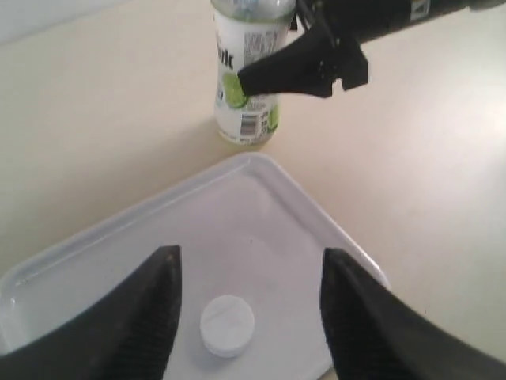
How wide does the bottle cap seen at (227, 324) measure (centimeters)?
4 cm
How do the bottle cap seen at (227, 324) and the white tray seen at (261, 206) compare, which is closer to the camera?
the bottle cap
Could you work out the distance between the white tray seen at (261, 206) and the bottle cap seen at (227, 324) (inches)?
4 in
